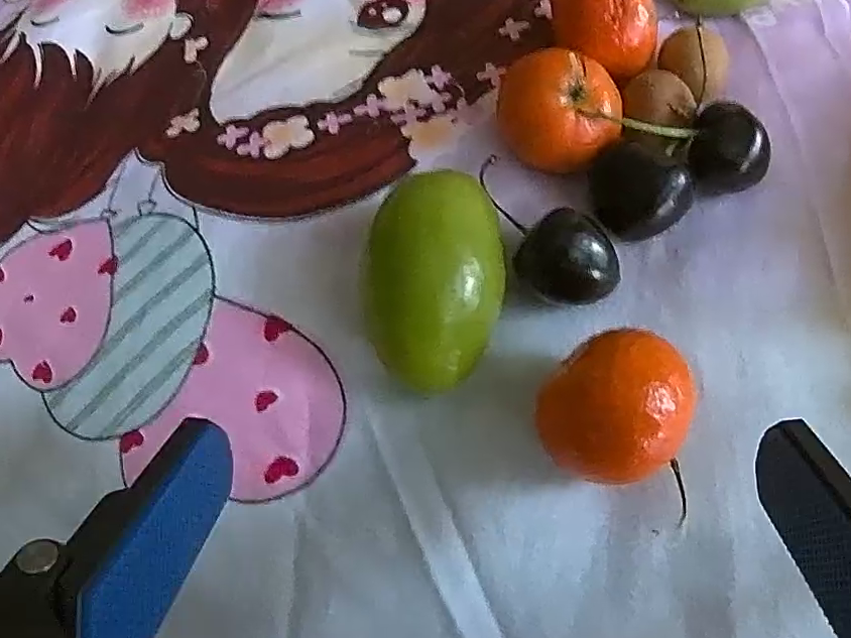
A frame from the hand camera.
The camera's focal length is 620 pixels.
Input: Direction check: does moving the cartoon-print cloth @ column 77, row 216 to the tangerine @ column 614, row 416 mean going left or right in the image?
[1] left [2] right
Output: 2
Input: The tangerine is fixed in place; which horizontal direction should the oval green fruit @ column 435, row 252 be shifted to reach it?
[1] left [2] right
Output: 2
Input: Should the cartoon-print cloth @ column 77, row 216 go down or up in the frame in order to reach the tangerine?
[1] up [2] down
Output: 2
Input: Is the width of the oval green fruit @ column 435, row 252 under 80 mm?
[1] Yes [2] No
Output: 1
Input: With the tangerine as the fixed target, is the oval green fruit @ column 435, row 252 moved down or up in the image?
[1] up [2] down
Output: 2
